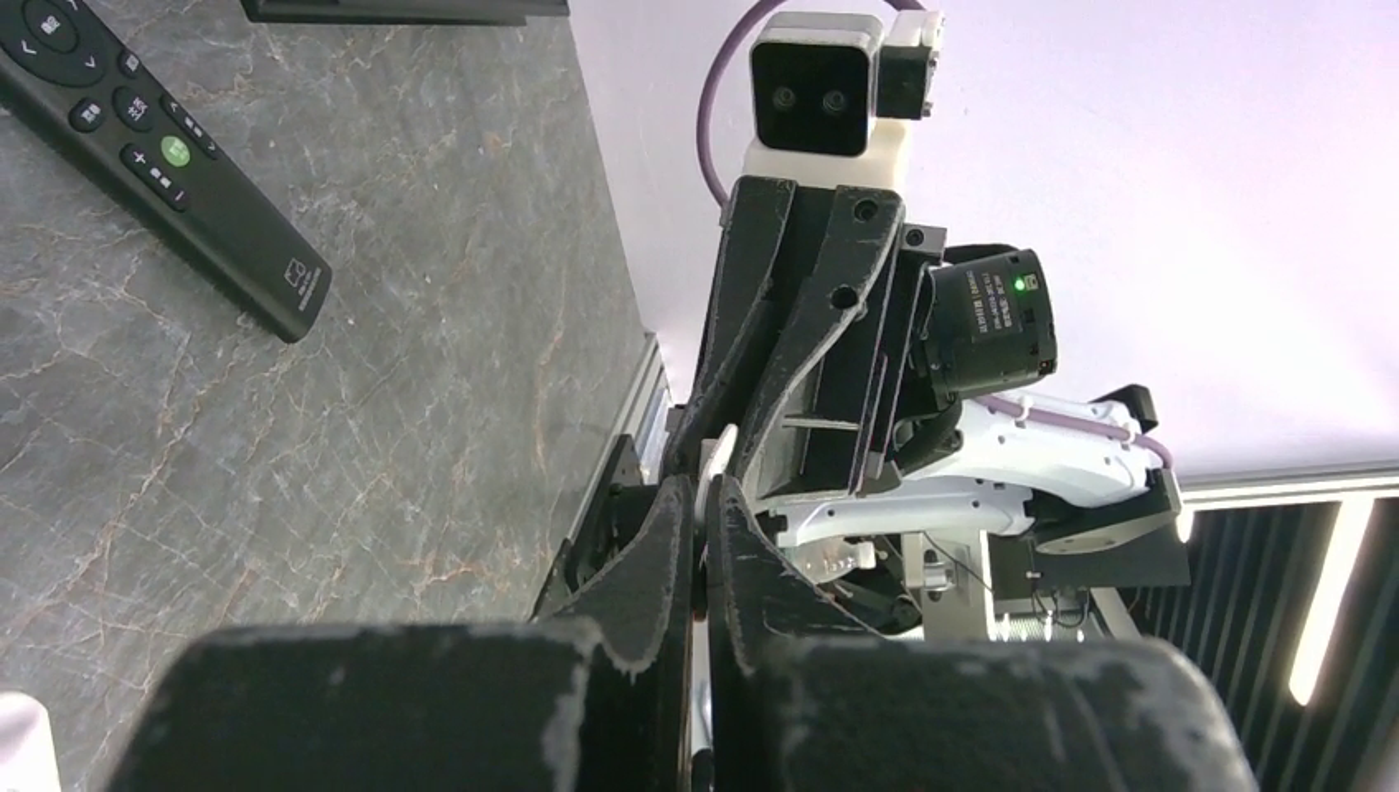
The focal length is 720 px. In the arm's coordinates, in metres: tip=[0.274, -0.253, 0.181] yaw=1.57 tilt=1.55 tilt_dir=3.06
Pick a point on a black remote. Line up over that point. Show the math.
Black remote: pixel (167, 157)
Spot straight below the gripper: (46, 566)
Error right in the image ~ -0.038 m (measured parallel to the ground, though from here the point appears right of the landing spot)
Error up in the image ~ 0.113 m
Image right, in the arm's axes = (cos(yaw), sin(yaw)) = (cos(1.57), sin(1.57)) = (0.001, 1.000)
Image up, in the arm's axes = (-sin(yaw), cos(yaw)) = (-1.000, 0.001)
Move = error right * image right + error up * image up = -0.038 * (0.001, 1.000) + 0.113 * (-1.000, 0.001) = (-0.113, -0.038) m
Target = tip + move = (0.274, -0.253) + (-0.113, -0.038) = (0.161, -0.291) m
Length of the move = sqrt((-0.113)**2 + (-0.038)**2) = 0.119 m
Lined up to begin with (within 0.02 m)? 0.119 >= 0.02, so no
